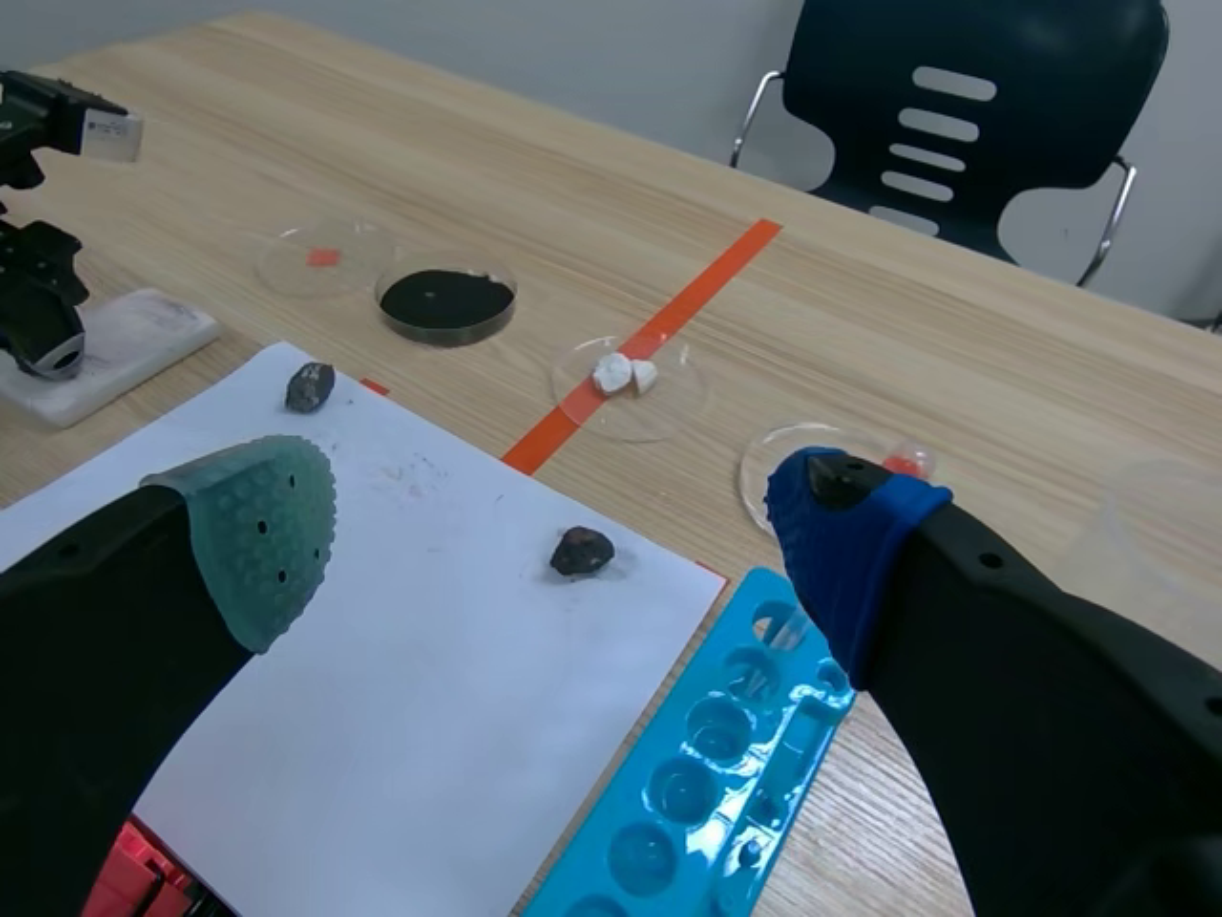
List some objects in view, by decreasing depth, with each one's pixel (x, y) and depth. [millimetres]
black chair: [940, 113], 1014 mm
clear petri dish: [325, 256], 499 mm
red plastic object: [317, 256], 498 mm
petri dish with black powder: [436, 298], 469 mm
clear petri dish: [678, 396], 427 mm
white stone: [644, 373], 423 mm
white stone: [611, 375], 417 mm
red plastic object: [898, 465], 403 mm
clear petri dish: [762, 455], 400 mm
dark rock: [310, 386], 390 mm
clear plastic cup: [1152, 553], 374 mm
dark rock: [581, 549], 330 mm
white paper sheet: [478, 642], 313 mm
blue plastic tray: [697, 814], 238 mm

